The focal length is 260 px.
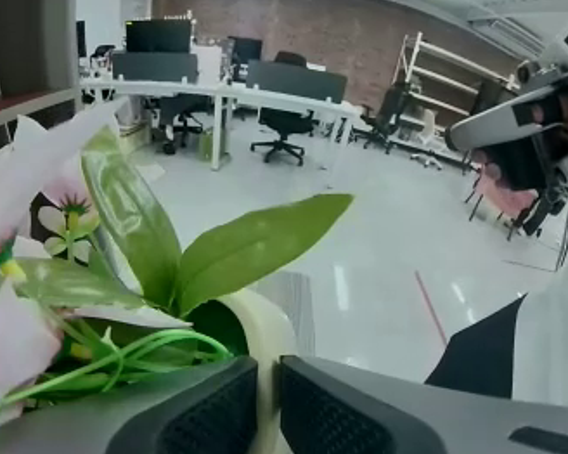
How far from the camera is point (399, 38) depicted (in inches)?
148.05

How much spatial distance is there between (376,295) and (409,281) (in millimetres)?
319

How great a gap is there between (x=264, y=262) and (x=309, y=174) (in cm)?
268.4

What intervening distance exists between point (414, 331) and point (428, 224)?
4.335 ft

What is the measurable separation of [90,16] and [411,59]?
495.2 centimetres

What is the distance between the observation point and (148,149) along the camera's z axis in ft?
8.404

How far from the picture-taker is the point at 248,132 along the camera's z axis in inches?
137.18

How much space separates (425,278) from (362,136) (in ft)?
9.644

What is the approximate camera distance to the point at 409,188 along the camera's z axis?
115.51 inches

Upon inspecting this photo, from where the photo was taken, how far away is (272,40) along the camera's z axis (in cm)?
396.4

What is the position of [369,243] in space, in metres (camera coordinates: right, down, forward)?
(0.639, 0.123, 1.910)

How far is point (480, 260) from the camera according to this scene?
6.522 ft

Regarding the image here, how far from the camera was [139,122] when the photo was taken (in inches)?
96.74

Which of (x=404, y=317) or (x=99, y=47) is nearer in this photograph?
(x=404, y=317)

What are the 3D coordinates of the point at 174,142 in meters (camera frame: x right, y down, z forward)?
(-1.168, -0.904, 2.575)

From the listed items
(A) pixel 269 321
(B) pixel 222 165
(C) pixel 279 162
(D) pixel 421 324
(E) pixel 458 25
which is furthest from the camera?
(E) pixel 458 25

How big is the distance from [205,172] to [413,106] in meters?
3.620

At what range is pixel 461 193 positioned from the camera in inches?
124.89

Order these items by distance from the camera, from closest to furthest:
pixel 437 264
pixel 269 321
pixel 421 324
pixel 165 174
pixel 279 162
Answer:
pixel 269 321 → pixel 421 324 → pixel 437 264 → pixel 165 174 → pixel 279 162

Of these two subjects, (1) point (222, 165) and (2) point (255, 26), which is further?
(2) point (255, 26)

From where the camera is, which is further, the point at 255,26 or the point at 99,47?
the point at 255,26

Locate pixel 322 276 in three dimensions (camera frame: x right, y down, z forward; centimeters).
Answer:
(23.7, 29.9, 156.3)

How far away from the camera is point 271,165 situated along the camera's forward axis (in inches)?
107.45
